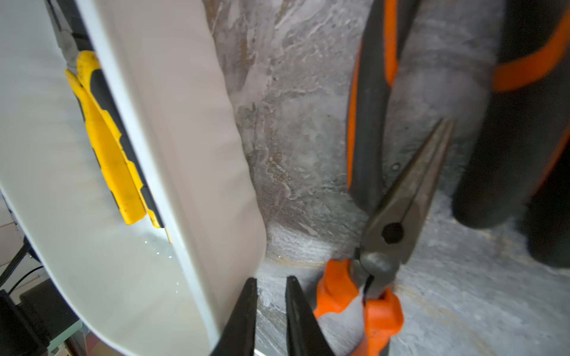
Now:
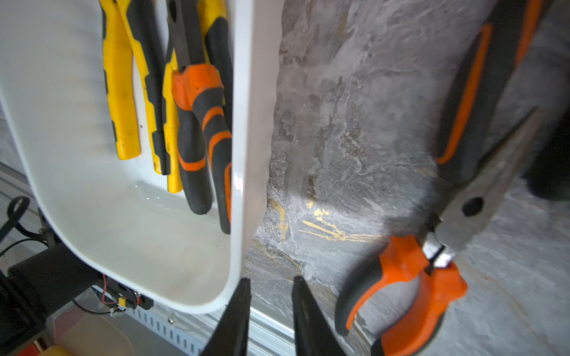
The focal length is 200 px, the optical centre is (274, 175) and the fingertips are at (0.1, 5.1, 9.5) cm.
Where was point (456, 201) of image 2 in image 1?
[373, 227]
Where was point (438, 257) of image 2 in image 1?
[368, 287]
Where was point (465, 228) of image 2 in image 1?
[390, 257]
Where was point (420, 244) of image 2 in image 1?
[350, 272]
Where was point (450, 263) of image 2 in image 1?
[384, 294]
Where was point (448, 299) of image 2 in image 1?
[384, 335]
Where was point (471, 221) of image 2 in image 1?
[395, 248]
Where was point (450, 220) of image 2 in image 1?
[372, 248]
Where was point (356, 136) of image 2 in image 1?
[279, 160]
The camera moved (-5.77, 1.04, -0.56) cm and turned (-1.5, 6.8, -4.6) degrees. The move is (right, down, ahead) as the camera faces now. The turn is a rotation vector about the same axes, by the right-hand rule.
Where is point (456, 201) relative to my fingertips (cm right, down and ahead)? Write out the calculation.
Same point in image 1: (373, 227)
Lens distortion: small
Corrected for the turn = (373, 227) rotated by (1.5, -6.8, 4.6) degrees = (340, 226)
Disparity in x = 340 - 456 = -116 px
Pixels from centre = 340 - 274 = 66 px
Depth = (focal length * move right - pixels from centre * move ahead) / disparity = (200 * (-5.77) - 66 * (-0.56)) / (-116) = (-1154 - (-36.96)) / (-116) = -1117.04 / (-116) = 9.6 cm
Right of the camera: about 8.8 cm
Down from the camera: about 1.1 cm
Offset = (right, down, depth) - fingertips = (8.8, 1.1, 9.6) - (0.1, 5.1, 9.5) = (8.7, -4.0, 0.1) cm
Would closing now pinch that exact spot? no
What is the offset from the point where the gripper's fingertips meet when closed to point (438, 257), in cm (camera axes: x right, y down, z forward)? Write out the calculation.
Same point in image 1: (368, 287)
Lens distortion: small
Corrected for the turn = (368, 287) rotated by (1.5, -6.8, 4.6) degrees = (331, 281)
Disparity in x = 331 - 438 = -107 px
Pixels from centre = 331 - 274 = 57 px
Depth = (focal length * move right - pixels from centre * move ahead) / disparity = (200 * (-5.77) - 57 * (-0.56)) / (-107) = (-1154 - (-31.92)) / (-107) = -1122.08 / (-107) = 10.5 cm
Right of the camera: about 8.7 cm
Down from the camera: about 4.0 cm
Offset = (right, down, depth) - fingertips = (8.7, 4.0, 10.5) - (0.1, 5.1, 9.5) = (8.6, -1.1, 1.0) cm
Would closing now pinch that exact spot? no
